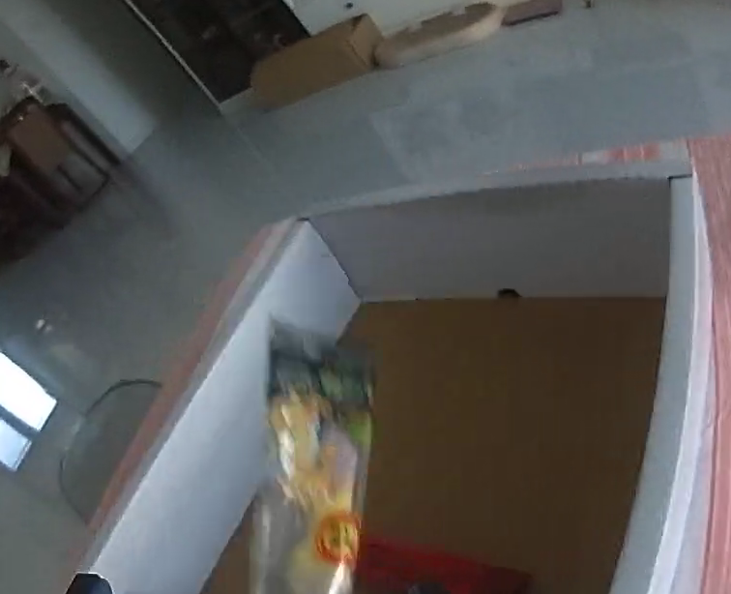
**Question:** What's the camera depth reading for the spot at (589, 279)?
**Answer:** 39 centimeters

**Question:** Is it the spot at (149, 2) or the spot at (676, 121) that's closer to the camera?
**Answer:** The spot at (676, 121)

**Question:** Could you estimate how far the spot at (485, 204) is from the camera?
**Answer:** 40 centimeters

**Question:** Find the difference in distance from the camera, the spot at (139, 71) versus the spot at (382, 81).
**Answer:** 160 centimeters

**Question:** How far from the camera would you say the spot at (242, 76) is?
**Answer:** 326 centimeters

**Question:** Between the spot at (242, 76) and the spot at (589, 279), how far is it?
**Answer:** 325 centimeters

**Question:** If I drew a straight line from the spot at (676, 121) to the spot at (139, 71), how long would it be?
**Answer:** 391 centimeters

